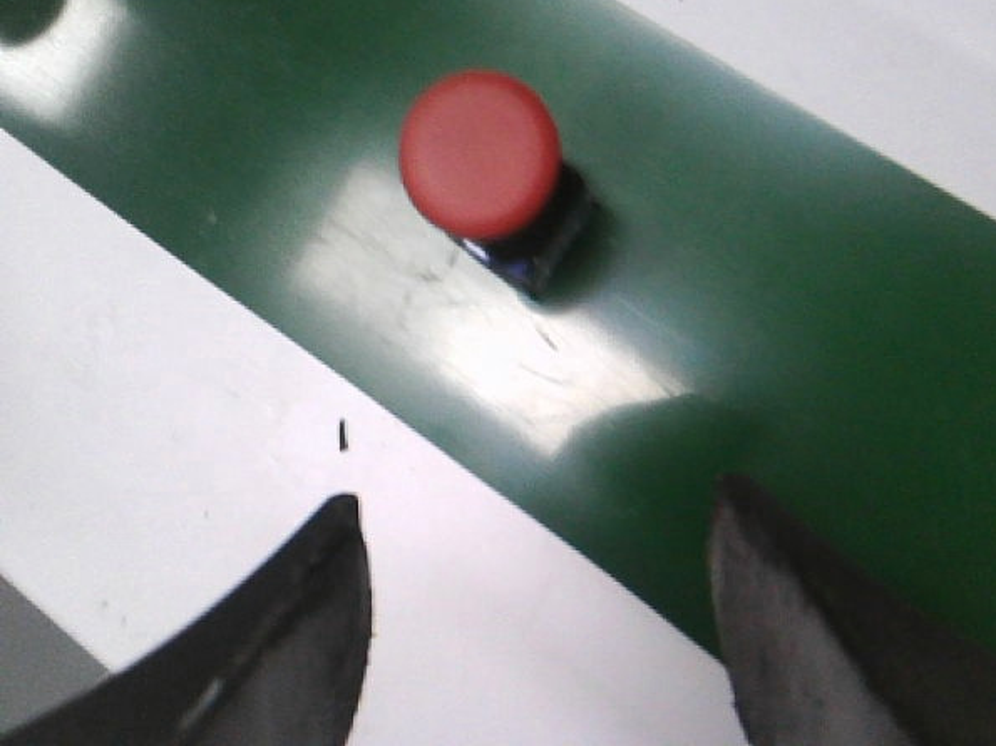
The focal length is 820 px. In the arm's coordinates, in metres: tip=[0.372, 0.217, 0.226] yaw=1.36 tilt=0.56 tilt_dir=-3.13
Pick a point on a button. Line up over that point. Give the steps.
Button: at (481, 144)
Going straight down, the gripper lands at: (609, 512)
Offset right in the picture ≈ -0.013 m
Offset up in the picture ≈ 0.069 m
Picture right, in the arm's axes = (cos(yaw), sin(yaw)) = (cos(1.36), sin(1.36)) = (0.209, 0.978)
Picture up, in the arm's axes = (-sin(yaw), cos(yaw)) = (-0.978, 0.209)
Move = offset right × picture right + offset up × picture up = -0.013 × (0.209, 0.978) + 0.069 × (-0.978, 0.209) = (-0.070, 0.002) m
Target = tip + move = (0.372, 0.217) + (-0.070, 0.002) = (0.302, 0.219) m
Length of the move = √((-0.070)² + 0.002²) = 0.070 m
Already lined up (within 0.02 m)? 0.070 ≥ 0.02, so no
